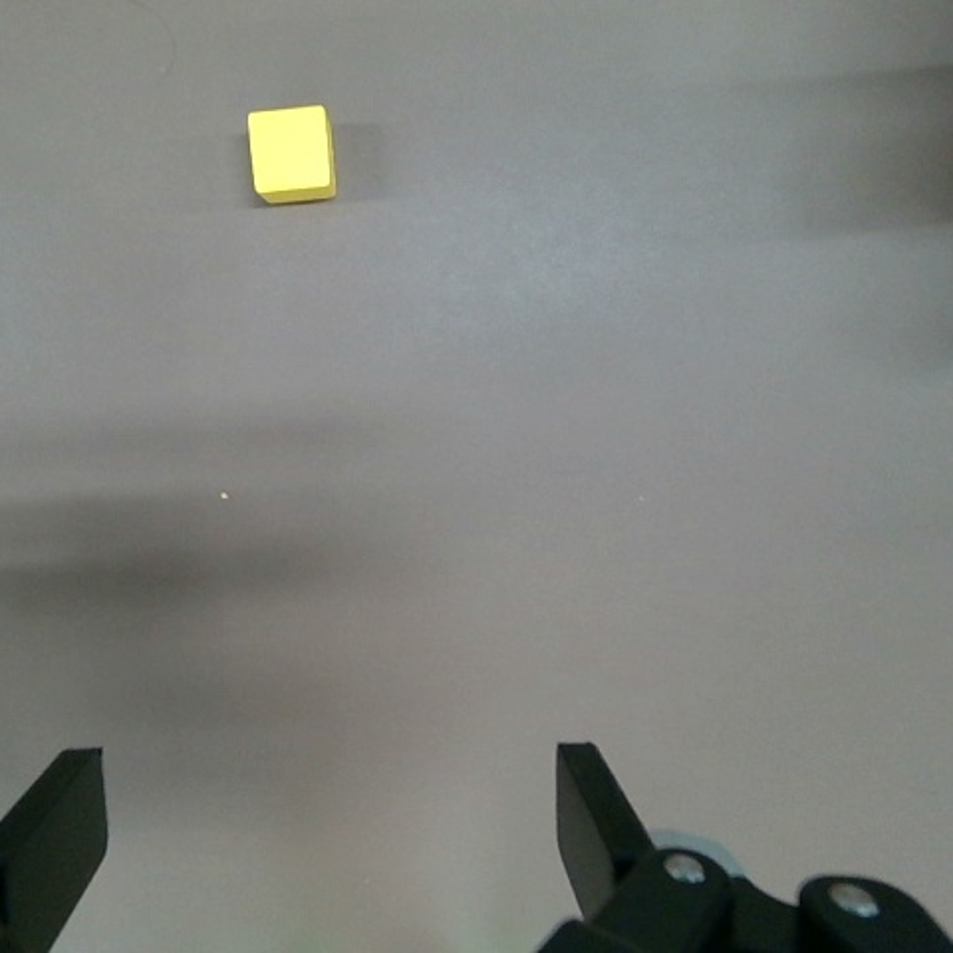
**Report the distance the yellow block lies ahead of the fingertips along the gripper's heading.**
13.8 in more.

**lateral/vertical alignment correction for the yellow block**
It needs 1.7 in left and 9.3 in up.

